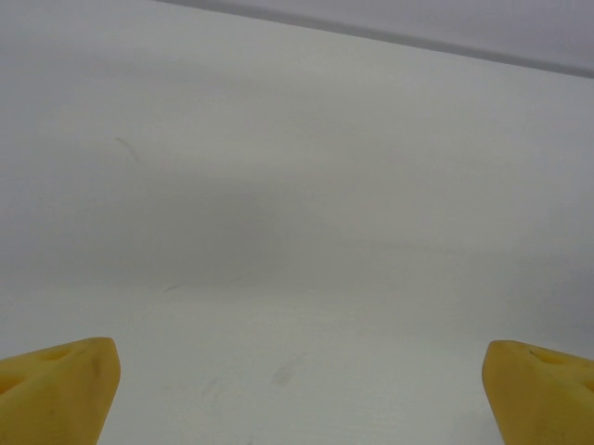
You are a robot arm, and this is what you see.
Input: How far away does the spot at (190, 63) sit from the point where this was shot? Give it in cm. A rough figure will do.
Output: About 37 centimetres.
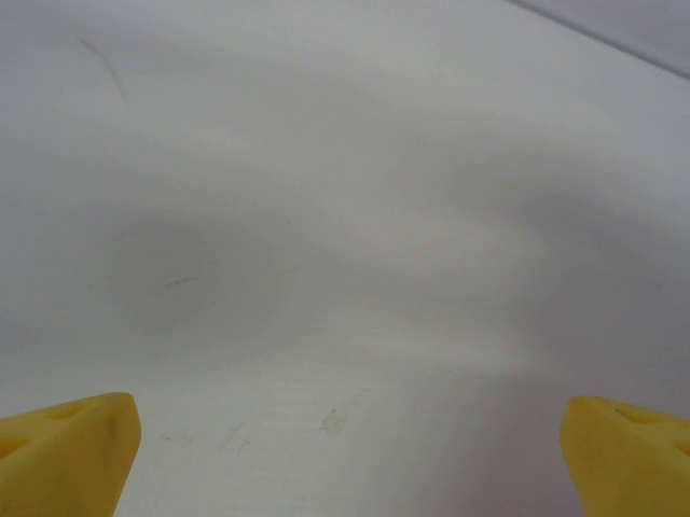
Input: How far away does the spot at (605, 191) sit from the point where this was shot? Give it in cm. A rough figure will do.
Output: About 34 centimetres.
